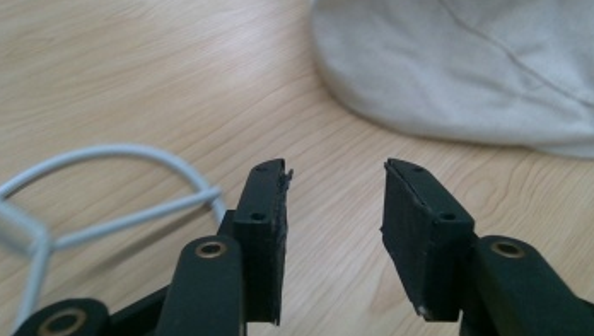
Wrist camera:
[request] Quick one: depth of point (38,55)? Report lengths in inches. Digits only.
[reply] 10.1
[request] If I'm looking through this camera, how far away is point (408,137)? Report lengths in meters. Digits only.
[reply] 0.217
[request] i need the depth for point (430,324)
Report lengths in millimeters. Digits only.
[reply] 157
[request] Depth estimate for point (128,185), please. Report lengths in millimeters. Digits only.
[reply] 196
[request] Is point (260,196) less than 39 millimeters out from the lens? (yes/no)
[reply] No
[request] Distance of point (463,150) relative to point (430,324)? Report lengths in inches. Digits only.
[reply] 4.0
